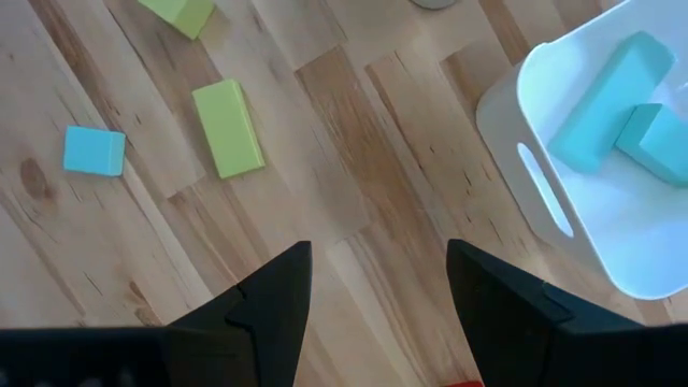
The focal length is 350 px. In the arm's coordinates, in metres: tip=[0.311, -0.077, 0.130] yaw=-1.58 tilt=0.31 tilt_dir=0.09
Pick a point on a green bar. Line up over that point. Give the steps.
Green bar: at (228, 128)
Going straight down, the gripper lands at: (371, 211)
Error right in the picture: about -0.096 m
Error up in the picture: about 0.056 m
Picture right, in the arm's axes = (cos(yaw), sin(yaw)) = (cos(-1.58), sin(-1.58)) = (-0.009, -1.000)
Picture up, in the arm's axes = (-sin(yaw), cos(yaw)) = (1.000, -0.009)
Move = error right * picture right + error up * picture up = -0.096 * (-0.009, -1.000) + 0.056 * (1.000, -0.009) = (0.057, 0.095) m
Goal = tip + move = (0.311, -0.077) + (0.057, 0.095) = (0.368, 0.018) m
Length of the move = sqrt(0.057^2 + 0.095^2) = 0.111 m
Lined up before the move (within 0.02 m)? 0.111 >= 0.02, so no
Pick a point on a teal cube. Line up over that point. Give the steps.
Teal cube: at (92, 152)
Going straight down, the gripper lands at: (371, 211)
Error right in the picture: about -0.186 m
Error up in the picture: about 0.040 m
Picture right, in the arm's axes = (cos(yaw), sin(yaw)) = (cos(-1.58), sin(-1.58)) = (-0.009, -1.000)
Picture up, in the arm's axes = (-sin(yaw), cos(yaw)) = (1.000, -0.009)
Move = error right * picture right + error up * picture up = -0.186 * (-0.009, -1.000) + 0.040 * (1.000, -0.009) = (0.042, 0.186) m
Goal = tip + move = (0.311, -0.077) + (0.042, 0.186) = (0.353, 0.109) m
Length of the move = sqrt(0.042^2 + 0.186^2) = 0.191 m
Lined up before the move (within 0.02 m)? 0.191 >= 0.02, so no
